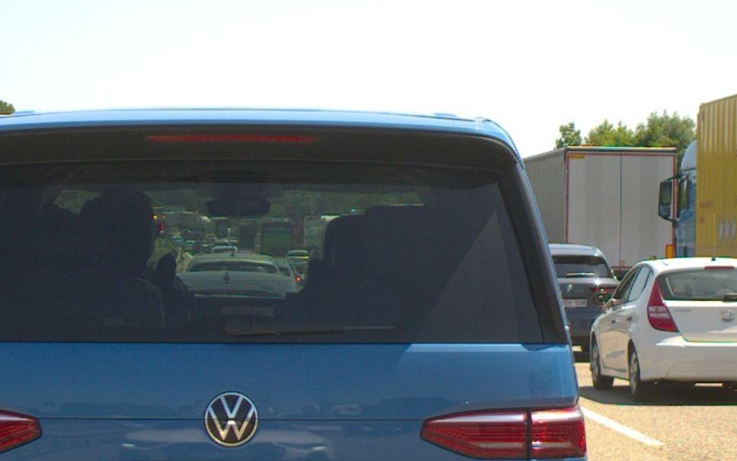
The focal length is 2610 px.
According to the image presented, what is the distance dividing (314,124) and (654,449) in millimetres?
13787

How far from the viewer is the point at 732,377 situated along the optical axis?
26037 mm

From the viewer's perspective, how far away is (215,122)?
6.55 m

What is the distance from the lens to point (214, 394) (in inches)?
245

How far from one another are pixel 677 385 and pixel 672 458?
7224 millimetres

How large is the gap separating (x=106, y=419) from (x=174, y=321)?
1.12 ft

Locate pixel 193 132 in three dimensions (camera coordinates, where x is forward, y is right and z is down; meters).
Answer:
(6.27, -0.42, -0.23)

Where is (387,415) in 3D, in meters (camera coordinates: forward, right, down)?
(6.22, 0.05, 0.44)

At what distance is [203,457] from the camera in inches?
245

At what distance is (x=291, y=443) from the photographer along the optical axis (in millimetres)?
6190

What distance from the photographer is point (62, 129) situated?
640 centimetres

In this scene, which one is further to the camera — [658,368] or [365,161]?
[658,368]

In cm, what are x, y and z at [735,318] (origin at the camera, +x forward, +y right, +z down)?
(2624, 367, 87)

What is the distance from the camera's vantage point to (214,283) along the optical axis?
6.23 meters

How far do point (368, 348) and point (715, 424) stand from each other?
1720cm

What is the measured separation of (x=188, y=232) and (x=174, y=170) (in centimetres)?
15

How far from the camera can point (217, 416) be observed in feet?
20.3

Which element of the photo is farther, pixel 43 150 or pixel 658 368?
pixel 658 368

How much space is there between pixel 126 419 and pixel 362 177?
815mm

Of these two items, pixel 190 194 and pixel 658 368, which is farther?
pixel 658 368

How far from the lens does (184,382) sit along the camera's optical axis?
6199mm
